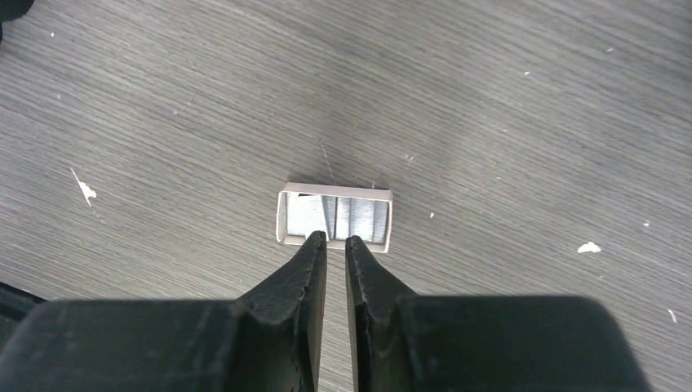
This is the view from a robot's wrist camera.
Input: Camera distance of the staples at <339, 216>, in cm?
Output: ~18.2 cm
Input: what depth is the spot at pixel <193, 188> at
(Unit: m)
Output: ~0.195 m
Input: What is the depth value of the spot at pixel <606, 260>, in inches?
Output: ~7.2 in
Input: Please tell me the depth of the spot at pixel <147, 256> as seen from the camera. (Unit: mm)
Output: ~217 mm
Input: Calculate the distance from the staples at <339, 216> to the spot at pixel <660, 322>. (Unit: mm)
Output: ~187 mm
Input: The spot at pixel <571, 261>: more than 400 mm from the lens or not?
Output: No
